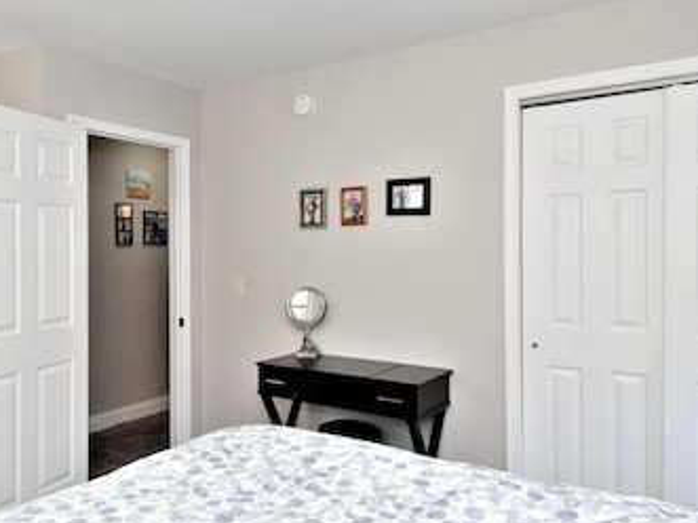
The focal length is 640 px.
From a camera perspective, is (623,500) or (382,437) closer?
(623,500)

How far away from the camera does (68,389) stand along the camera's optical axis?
3141 mm

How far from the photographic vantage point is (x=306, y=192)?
3795 mm

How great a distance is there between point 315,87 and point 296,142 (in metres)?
0.34

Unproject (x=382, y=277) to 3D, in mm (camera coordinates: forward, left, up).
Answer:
(3605, -164, -83)

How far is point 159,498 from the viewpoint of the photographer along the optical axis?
1612mm

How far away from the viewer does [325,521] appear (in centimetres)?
154

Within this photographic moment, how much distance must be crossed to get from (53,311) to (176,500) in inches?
71.0

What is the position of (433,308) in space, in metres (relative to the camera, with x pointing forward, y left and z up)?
(3.47, -0.42, -0.24)

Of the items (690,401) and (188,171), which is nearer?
(690,401)

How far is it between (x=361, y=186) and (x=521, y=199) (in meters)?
0.86

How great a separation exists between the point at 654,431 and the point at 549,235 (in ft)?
3.14

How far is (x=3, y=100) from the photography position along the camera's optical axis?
3.22 m

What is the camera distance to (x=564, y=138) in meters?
3.15

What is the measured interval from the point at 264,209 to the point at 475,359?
1.53 metres

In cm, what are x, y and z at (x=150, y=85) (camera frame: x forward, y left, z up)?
(372, 122, 108)

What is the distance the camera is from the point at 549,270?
3.20 m

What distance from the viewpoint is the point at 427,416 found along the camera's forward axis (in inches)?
128

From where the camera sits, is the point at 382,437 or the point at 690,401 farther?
the point at 382,437

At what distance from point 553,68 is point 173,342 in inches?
106

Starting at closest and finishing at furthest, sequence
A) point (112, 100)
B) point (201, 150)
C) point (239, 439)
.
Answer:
point (239, 439), point (112, 100), point (201, 150)

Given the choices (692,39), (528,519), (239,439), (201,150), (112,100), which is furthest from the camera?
(201,150)

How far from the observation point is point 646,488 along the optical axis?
10.1 ft
